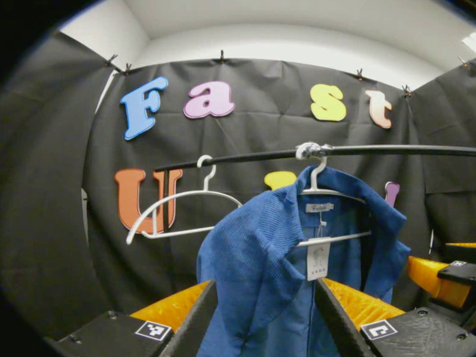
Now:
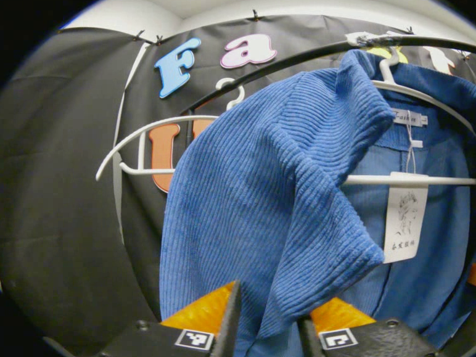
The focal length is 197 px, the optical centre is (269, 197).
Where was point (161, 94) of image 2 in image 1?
[127, 136]
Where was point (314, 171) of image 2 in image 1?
[275, 250]
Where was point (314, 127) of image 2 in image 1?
[273, 229]
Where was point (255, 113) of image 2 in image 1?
[245, 220]
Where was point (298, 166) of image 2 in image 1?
[268, 248]
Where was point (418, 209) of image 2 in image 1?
[325, 253]
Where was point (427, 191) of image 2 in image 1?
[330, 244]
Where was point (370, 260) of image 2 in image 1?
[297, 280]
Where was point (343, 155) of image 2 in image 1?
[286, 243]
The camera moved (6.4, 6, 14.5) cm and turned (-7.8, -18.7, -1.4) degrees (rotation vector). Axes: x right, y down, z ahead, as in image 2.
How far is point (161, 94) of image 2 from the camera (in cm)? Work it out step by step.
Same point in image 1: (127, 136)
Lens distortion: too large to triangulate
Estimated depth ≈ 58.6 cm
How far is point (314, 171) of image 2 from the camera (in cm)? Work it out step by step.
Same point in image 1: (275, 250)
Lens distortion: too large to triangulate
Estimated depth ≈ 9.2 cm
